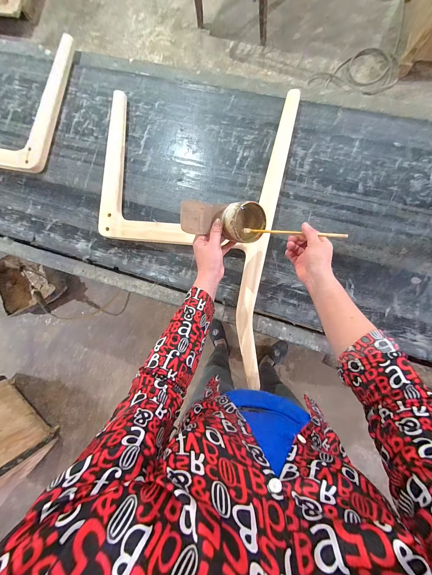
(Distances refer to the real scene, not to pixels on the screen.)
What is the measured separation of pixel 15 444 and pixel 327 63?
2702mm

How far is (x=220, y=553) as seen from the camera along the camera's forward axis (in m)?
0.139

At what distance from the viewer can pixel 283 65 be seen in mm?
1295

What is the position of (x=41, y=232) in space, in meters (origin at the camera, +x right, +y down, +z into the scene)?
(-0.542, -0.172, 0.677)

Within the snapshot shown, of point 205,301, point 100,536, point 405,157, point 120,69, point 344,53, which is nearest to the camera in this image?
point 100,536

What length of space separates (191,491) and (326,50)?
6.563 feet

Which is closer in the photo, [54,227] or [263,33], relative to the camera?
[54,227]

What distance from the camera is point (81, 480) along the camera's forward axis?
0.188 m

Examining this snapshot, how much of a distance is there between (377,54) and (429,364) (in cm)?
167.6

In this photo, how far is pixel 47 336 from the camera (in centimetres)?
144.4

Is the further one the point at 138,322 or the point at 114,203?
the point at 138,322

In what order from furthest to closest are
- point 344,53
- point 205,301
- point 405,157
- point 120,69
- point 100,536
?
1. point 344,53
2. point 120,69
3. point 405,157
4. point 205,301
5. point 100,536

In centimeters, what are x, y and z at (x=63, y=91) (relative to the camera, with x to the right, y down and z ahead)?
(-48.0, -61.6, 68.4)

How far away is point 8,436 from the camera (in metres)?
1.129

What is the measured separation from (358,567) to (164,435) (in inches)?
8.52

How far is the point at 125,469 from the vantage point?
20.4 centimetres

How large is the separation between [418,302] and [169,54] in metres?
1.913

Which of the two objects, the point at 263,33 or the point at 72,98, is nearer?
the point at 72,98

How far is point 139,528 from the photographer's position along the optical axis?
0.151 m

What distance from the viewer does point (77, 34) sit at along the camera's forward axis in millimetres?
1495

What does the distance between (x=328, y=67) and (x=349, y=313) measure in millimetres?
1659

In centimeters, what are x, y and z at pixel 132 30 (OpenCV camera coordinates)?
(-56.8, -175.5, 148.2)

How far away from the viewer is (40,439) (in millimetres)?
1229
